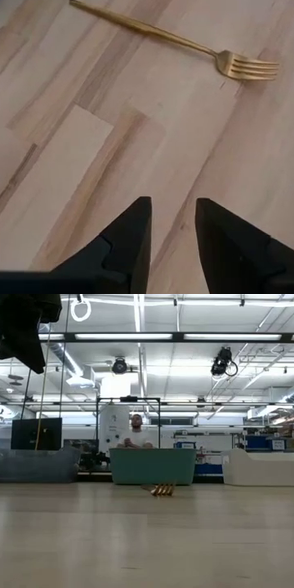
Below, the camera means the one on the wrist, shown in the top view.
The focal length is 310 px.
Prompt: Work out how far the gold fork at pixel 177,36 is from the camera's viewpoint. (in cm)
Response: approx. 32.0 cm

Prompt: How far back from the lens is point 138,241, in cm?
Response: approx. 7.1 cm

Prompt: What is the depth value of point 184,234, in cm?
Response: approx. 28.9 cm

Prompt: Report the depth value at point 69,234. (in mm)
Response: approx. 272 mm

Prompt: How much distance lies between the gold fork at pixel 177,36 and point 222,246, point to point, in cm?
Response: approx. 27.8 cm

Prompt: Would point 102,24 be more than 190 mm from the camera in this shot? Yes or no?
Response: yes

